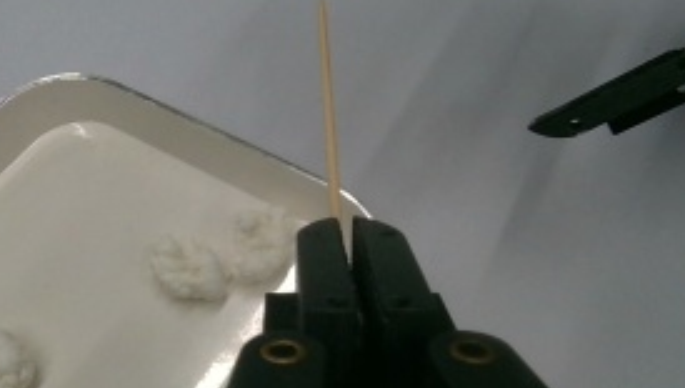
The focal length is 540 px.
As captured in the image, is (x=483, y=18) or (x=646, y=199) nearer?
(x=646, y=199)

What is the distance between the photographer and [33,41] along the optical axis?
0.752ft

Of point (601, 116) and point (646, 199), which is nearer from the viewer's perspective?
point (601, 116)

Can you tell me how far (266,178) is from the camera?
18.6cm

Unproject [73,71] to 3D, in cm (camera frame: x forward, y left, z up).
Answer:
(22.2, 11.3, 5.2)

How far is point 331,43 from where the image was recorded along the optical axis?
243 millimetres

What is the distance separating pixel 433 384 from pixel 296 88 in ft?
0.57

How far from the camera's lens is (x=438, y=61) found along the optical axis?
0.24 m

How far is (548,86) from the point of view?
0.784ft

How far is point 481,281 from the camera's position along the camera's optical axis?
0.19m

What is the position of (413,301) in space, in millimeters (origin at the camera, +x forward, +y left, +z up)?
(79, -10, -16)

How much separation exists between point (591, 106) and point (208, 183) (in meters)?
0.12

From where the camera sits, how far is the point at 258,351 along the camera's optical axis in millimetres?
69

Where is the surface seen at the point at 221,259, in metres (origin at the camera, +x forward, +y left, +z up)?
(0.175, 0.040, -0.021)

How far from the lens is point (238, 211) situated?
0.616ft

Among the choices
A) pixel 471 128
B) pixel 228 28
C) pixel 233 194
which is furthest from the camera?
pixel 228 28

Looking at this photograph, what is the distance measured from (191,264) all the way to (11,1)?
0.17m

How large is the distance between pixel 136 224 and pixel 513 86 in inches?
6.38

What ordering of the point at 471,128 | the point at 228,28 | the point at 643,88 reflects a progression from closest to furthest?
1. the point at 643,88
2. the point at 471,128
3. the point at 228,28

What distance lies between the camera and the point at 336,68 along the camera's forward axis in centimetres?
23.5

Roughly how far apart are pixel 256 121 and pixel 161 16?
0.08 meters

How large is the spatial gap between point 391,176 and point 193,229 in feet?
0.25

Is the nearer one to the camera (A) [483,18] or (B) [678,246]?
(B) [678,246]
